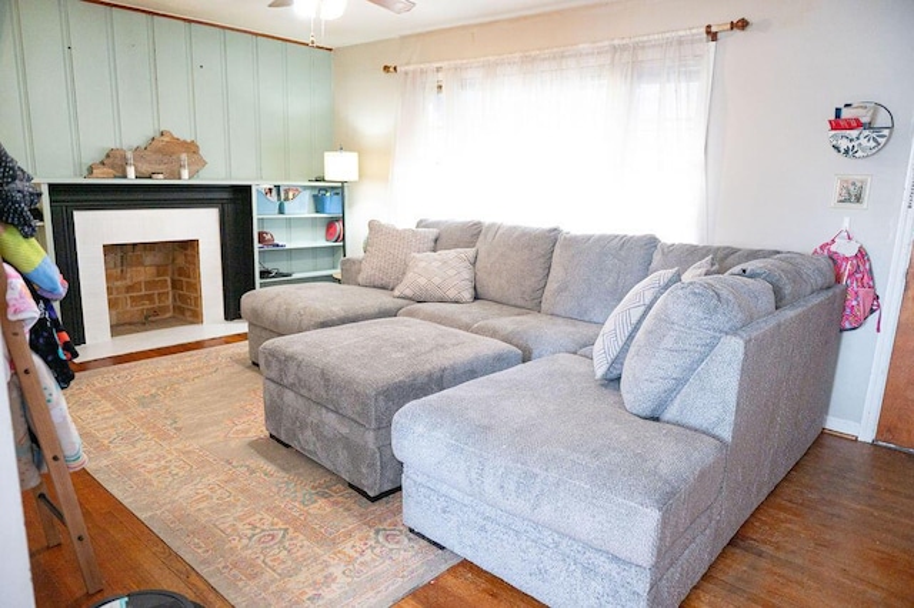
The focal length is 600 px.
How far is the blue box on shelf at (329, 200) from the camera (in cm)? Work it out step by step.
Edges: (313, 202), (342, 202)
True size ≈ 26.9 cm
Apparent size = 342 - 313 = 29 px
Distance = focal length · true size / apparent size = 600 · 26.9 / 29 = 556.6 cm
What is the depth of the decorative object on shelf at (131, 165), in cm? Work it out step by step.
Edges: (128, 151), (131, 179)
True size ≈ 20.9 cm
Apparent size = √((131 - 128)² + (179 - 151)²) = 28 px
Distance = focal length · true size / apparent size = 600 · 20.9 / 28 = 447.9 cm
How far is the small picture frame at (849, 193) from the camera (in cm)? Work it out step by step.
Edges: (834, 191), (869, 191)
True size ≈ 17.0 cm
Apparent size = 869 - 834 = 35 px
Distance = focal length · true size / apparent size = 600 · 17.0 / 35 = 291.4 cm
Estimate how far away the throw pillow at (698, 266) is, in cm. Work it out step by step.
Edges: (680, 279), (715, 261)
True size ≈ 16.5 cm
Apparent size = √((715 - 680)² + (279 - 261)²) = 39 px
Distance = focal length · true size / apparent size = 600 · 16.5 / 39 = 253.8 cm
